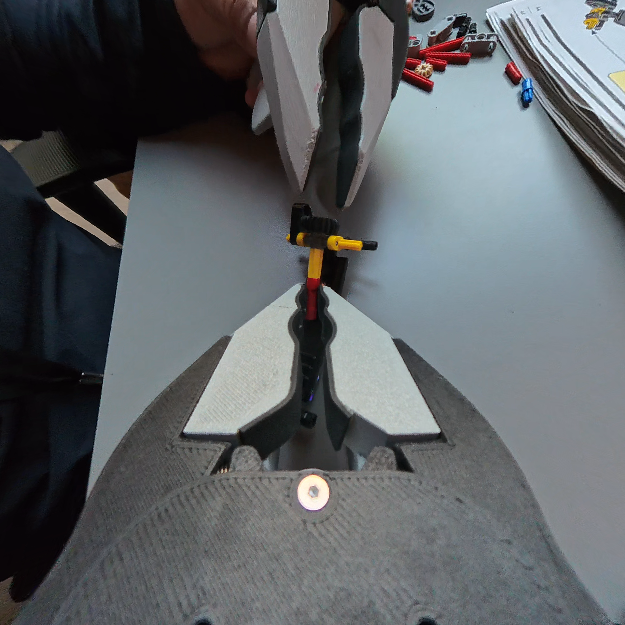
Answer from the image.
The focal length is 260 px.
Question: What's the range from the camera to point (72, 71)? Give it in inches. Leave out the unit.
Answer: 8.2

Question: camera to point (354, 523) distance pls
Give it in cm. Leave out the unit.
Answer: 4.6

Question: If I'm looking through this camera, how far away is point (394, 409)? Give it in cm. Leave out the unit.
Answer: 7.0

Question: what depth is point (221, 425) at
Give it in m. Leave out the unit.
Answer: 0.066

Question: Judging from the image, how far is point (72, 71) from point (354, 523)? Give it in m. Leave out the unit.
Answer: 0.343

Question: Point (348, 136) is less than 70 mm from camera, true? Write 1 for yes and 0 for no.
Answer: 0

